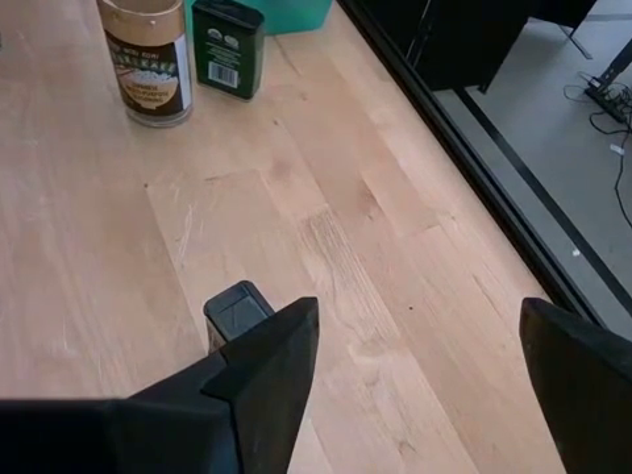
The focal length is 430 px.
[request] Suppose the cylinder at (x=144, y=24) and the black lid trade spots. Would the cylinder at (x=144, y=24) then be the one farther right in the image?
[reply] yes
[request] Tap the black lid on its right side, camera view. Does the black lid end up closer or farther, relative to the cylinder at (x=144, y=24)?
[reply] closer
